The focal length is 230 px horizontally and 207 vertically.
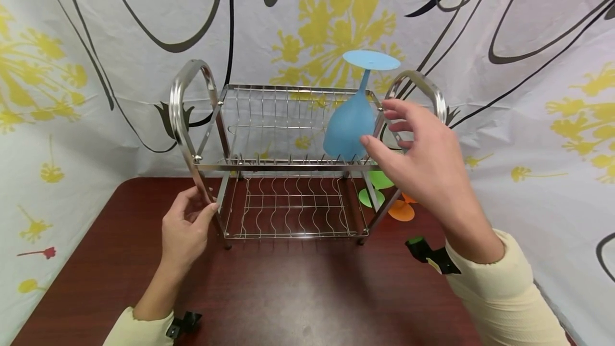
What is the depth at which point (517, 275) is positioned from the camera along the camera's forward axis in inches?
8.42

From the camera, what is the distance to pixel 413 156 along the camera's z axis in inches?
8.76

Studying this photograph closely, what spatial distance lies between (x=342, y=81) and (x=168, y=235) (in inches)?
16.87

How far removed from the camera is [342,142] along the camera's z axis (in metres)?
0.372

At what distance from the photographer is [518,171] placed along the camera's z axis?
0.552 metres

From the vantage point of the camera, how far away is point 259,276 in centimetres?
47.9

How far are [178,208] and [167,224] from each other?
2.7cm

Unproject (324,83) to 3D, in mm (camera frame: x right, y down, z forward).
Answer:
(45, -200, 465)

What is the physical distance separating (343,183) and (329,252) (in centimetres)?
23.1

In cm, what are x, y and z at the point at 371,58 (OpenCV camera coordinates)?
(9.1, -16.8, 30.5)

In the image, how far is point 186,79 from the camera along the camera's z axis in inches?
10.79

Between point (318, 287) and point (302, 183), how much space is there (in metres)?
0.280

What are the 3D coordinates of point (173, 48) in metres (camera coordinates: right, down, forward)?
(-0.210, -0.224, 0.375)

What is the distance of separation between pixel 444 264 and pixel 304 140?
0.410 metres

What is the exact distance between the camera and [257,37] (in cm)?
39.0

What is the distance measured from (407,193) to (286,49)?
0.348 meters

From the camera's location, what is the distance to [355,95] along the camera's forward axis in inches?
13.45

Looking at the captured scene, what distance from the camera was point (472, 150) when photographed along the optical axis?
62.6 centimetres
